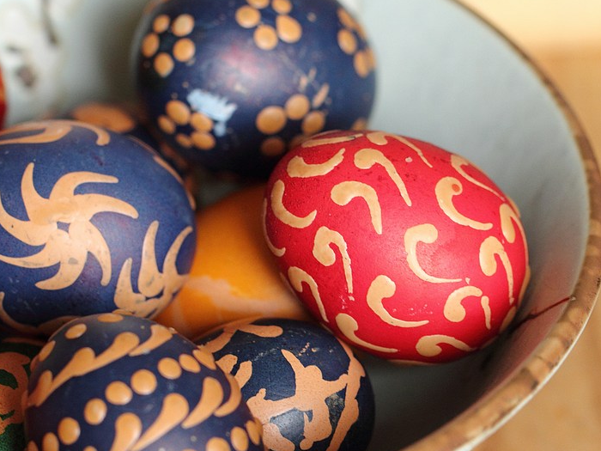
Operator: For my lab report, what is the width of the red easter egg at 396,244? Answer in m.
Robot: Approximately 0.044 m.
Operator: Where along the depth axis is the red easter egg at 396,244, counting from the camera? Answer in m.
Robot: Approximately 0.267 m.
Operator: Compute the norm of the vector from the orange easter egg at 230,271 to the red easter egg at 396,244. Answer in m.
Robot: Approximately 0.049 m.
